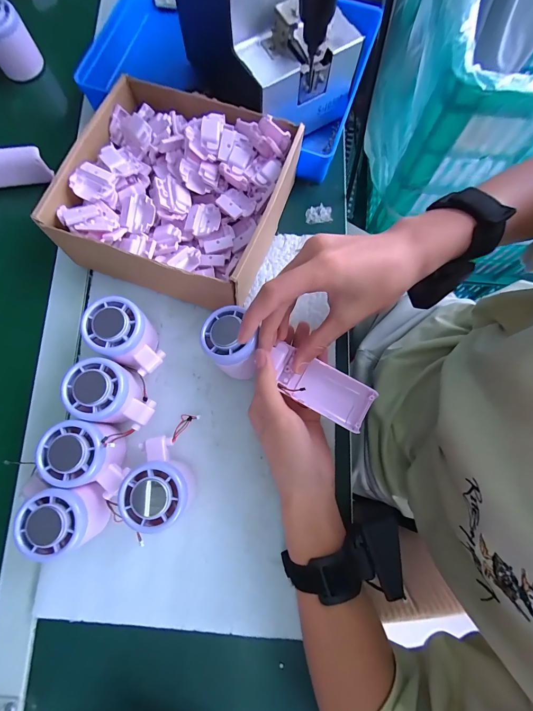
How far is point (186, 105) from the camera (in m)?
0.29
